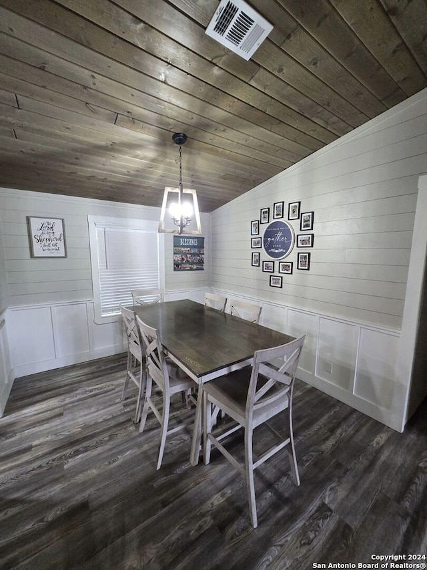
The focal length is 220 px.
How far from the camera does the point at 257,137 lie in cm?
221

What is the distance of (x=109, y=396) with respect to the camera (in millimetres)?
2496

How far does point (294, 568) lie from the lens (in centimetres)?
113

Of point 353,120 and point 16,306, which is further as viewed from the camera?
point 16,306

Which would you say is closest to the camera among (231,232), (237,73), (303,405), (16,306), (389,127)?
(237,73)

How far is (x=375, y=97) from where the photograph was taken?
1819 millimetres

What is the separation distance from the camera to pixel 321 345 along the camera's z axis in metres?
2.59

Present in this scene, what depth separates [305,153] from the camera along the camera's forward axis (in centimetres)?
253

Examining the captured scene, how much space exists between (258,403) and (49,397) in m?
2.45

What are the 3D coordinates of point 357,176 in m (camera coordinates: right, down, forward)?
(1.42, -1.06, 2.18)

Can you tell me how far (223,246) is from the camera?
13.2 ft

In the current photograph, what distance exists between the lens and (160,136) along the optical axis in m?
2.04

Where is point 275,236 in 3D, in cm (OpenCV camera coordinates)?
(84, -66, 302)

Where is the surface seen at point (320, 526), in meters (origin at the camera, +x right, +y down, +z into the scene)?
(0.63, 1.43, 1.31)

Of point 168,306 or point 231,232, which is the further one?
point 231,232

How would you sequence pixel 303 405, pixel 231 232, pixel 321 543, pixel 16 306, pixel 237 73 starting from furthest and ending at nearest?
pixel 231 232, pixel 16 306, pixel 303 405, pixel 237 73, pixel 321 543

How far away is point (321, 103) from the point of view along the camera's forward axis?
1.84 m

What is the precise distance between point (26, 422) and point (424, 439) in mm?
3630

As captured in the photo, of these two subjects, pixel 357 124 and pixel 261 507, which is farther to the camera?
pixel 357 124

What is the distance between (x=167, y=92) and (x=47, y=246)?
7.92 feet

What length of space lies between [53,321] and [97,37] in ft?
9.93

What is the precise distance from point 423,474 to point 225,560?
1.55 meters

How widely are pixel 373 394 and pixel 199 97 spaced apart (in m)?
3.05
